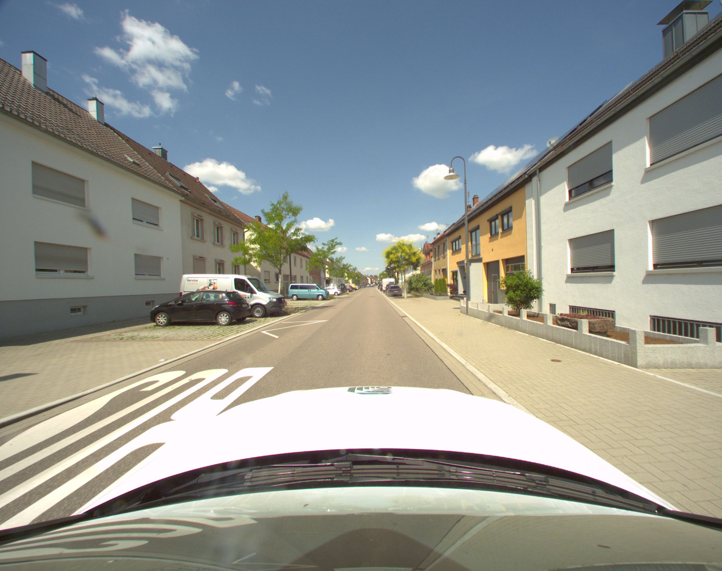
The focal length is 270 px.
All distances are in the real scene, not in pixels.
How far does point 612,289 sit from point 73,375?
47.4 ft

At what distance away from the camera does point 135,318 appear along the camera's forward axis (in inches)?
542

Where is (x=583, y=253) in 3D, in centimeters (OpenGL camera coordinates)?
(821, 113, -1018)

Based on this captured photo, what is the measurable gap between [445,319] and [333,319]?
510cm

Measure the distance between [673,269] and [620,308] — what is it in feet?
6.61

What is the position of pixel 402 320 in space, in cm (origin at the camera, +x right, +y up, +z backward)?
(155, -155, -1153)

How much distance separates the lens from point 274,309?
14077mm

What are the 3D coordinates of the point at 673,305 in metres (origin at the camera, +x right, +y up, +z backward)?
(8.04, -0.55, -7.06)

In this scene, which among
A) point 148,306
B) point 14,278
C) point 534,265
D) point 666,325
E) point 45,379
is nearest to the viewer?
point 45,379

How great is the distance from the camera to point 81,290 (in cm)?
1123

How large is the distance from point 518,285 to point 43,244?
17.8 meters

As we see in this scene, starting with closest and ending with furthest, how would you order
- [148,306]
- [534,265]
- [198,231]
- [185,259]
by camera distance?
1. [534,265]
2. [148,306]
3. [185,259]
4. [198,231]

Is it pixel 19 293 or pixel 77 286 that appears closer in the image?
pixel 19 293

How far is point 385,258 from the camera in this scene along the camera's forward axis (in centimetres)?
2929

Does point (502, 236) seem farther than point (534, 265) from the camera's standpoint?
Yes

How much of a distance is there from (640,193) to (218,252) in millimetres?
24101

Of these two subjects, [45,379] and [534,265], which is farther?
[534,265]

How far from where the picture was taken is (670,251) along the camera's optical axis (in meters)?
7.18

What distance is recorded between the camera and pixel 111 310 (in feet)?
41.0

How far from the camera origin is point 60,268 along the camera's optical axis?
1066 cm

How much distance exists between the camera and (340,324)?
1096 cm

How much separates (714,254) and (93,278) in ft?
67.8

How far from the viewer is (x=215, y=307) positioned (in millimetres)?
11112
